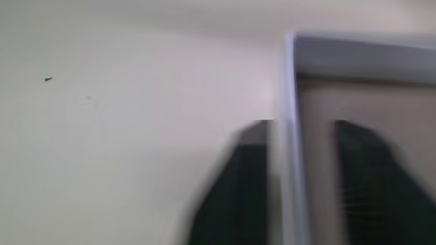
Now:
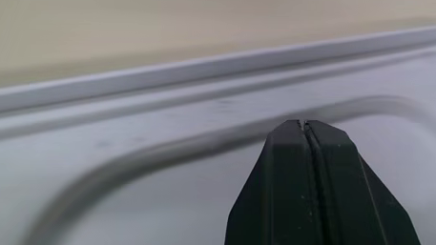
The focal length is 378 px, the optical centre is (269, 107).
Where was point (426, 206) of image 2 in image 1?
out of view
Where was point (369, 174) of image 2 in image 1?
on the gripper
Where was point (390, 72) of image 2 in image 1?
out of view
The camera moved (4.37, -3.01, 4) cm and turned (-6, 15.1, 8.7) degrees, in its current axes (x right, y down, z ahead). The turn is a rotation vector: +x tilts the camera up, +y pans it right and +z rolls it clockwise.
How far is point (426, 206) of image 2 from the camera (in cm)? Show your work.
In image 1: out of view, so can't triangulate
Depth ≈ 10.9 cm
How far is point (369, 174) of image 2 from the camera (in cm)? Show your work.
In image 1: it moves with the camera, so can't triangulate
Depth ≈ 7.3 cm
